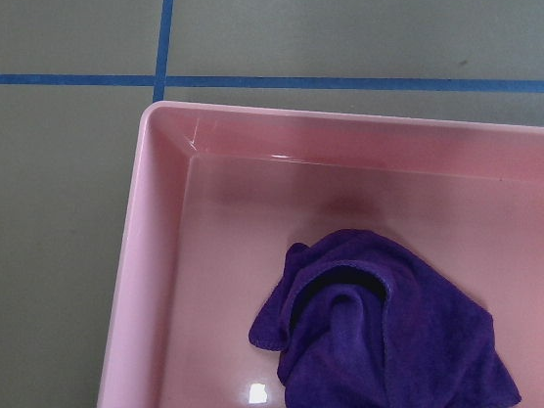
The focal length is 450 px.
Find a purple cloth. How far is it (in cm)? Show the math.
Position in the image: (371, 330)
Endpoints: (256, 318), (491, 318)
Apparent size = 491 - 256 = 235 px
Physical size ≈ 16.9 cm
Distance from the camera = focal length * physical size / apparent size = 450 * 16.9 / 235 = 32.4 cm
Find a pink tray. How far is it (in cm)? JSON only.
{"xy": [234, 183], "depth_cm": 38.0}
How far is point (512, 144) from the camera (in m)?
0.284
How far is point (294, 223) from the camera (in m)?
0.368
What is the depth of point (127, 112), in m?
0.408
